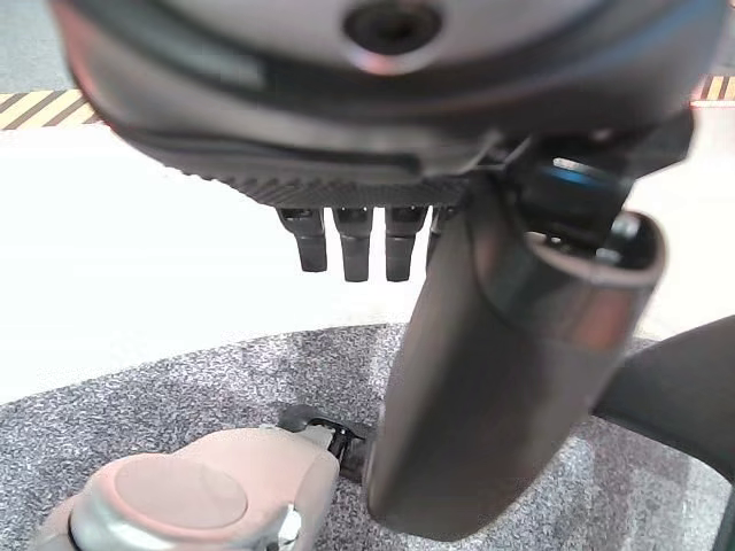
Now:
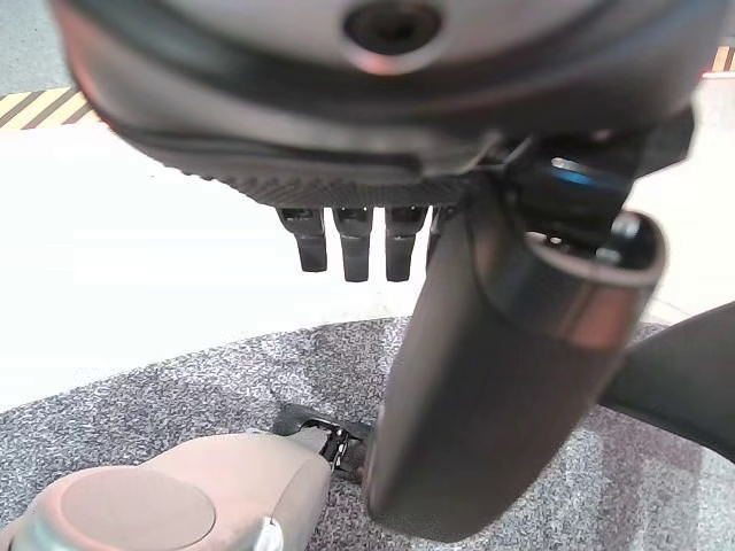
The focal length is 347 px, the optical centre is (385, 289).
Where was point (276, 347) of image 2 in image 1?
[283, 347]
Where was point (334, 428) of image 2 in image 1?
[338, 427]
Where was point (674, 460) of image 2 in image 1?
[662, 471]
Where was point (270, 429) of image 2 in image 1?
[277, 426]
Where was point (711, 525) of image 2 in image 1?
[696, 535]
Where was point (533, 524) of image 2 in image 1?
[526, 528]
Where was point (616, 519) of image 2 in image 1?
[605, 526]
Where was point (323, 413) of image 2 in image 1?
[327, 413]
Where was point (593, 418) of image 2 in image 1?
[585, 427]
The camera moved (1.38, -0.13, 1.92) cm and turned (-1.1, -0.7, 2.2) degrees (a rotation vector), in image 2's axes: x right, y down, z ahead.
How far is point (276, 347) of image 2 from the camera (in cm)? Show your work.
Same point in image 1: (283, 347)
Lens distortion: small
Without the rotation = (283, 347) rotated by (1.1, 0.7, -2.2) degrees = (290, 344)
Parallax in x = 290 − 276 = 14 px
Pixels from centre = 290 − 385 = -95 px
Depth = (focal length × move right − pixels from centre × move ahead) / parallax = (347 × 1.38 − (-95) × 1.92) / 14 = (478.86 − (-182.4)) / 14 = 661.26 / 14 = 47.2 cm
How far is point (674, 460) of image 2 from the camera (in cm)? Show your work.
Same point in image 1: (662, 471)
Lens distortion: small
Without the rotation = (662, 471) rotated by (1.1, 0.7, -2.2) degrees = (673, 454)
Parallax in y = 454 − 460 = -6 px, too small to triangulate
Estimated depth ≈ 52.7 cm
